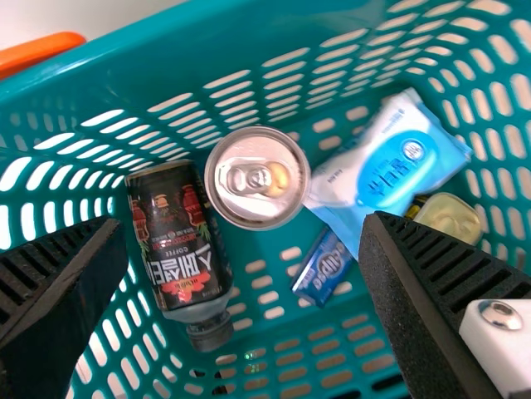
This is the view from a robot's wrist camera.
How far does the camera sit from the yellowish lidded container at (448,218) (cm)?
28.1 cm
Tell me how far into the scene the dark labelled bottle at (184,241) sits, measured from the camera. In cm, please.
25.8 cm
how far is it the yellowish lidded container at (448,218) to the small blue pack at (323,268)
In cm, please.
11.9 cm
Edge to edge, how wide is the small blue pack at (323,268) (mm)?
37 mm
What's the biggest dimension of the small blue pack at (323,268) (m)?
0.065 m
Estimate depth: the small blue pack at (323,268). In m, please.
0.309 m
